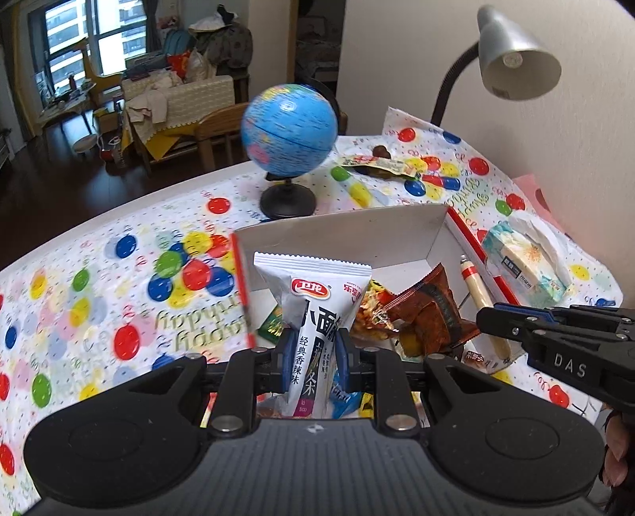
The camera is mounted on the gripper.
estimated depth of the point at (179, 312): 35.5 cm
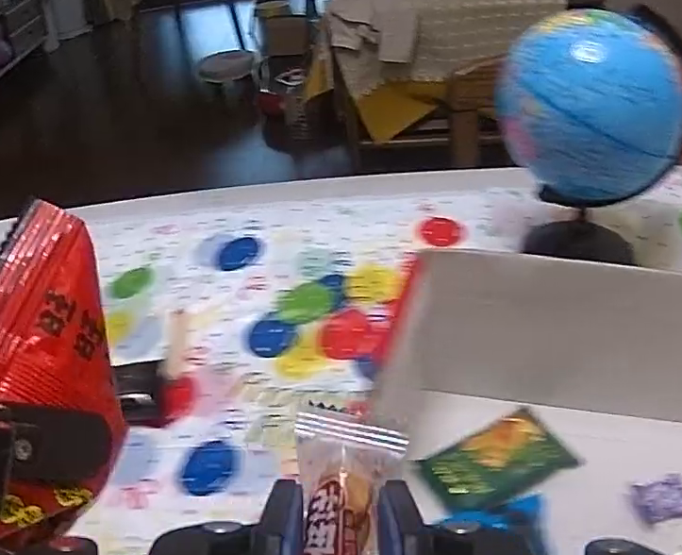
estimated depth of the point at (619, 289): 37.2 cm
